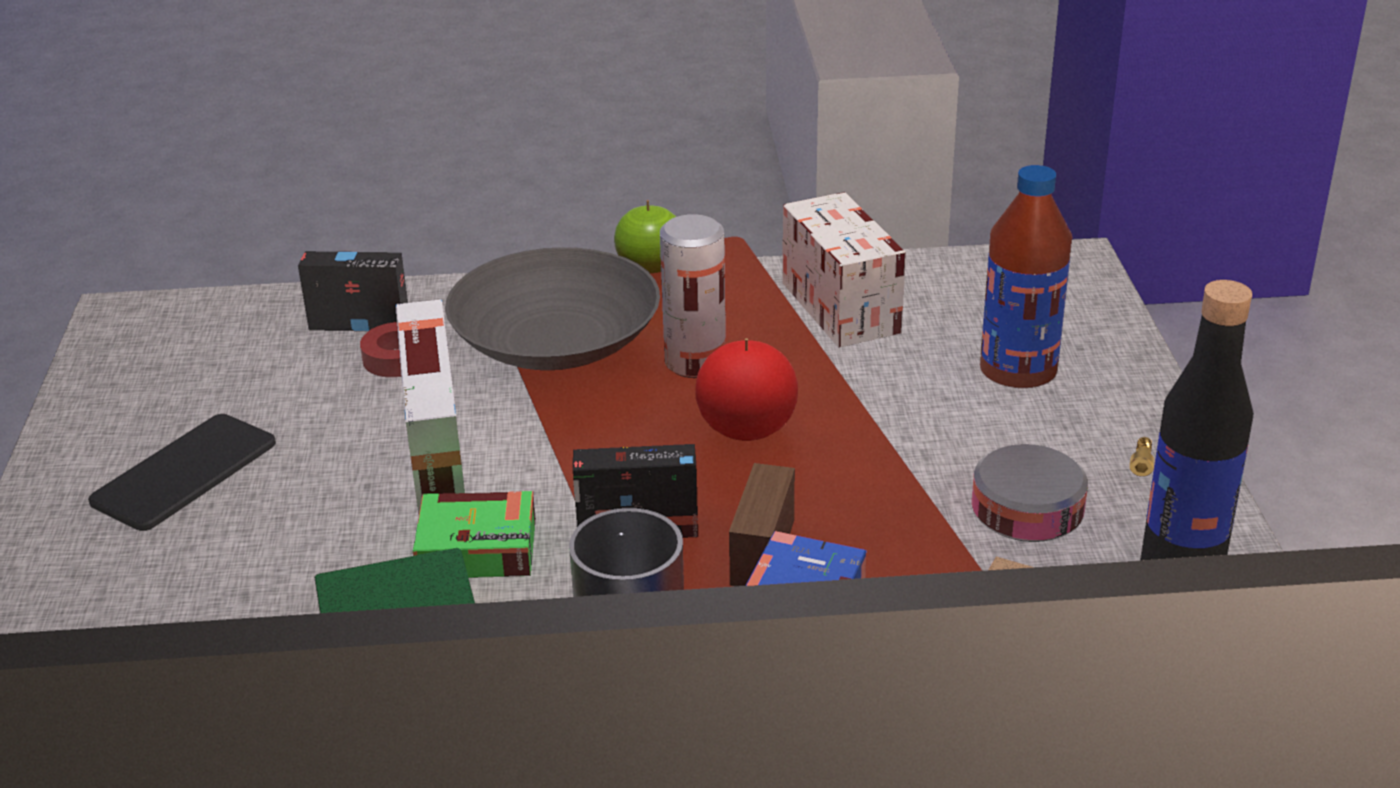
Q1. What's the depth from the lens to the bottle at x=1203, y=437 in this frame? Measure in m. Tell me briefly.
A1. Close to 1.18m.

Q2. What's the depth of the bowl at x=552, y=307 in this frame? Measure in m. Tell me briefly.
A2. Close to 1.59m.

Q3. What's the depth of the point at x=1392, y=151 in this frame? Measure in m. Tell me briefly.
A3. Close to 3.75m.

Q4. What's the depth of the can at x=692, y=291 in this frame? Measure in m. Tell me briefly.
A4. Close to 1.44m.

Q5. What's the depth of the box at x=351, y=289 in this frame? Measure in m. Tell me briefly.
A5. Close to 1.55m.

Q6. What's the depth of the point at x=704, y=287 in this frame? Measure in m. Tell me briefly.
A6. Close to 1.44m.

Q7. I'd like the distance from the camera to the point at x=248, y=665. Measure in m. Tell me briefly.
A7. It's 0.64m away.

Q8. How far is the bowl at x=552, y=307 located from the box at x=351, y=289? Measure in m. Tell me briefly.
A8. The distance is about 0.18m.

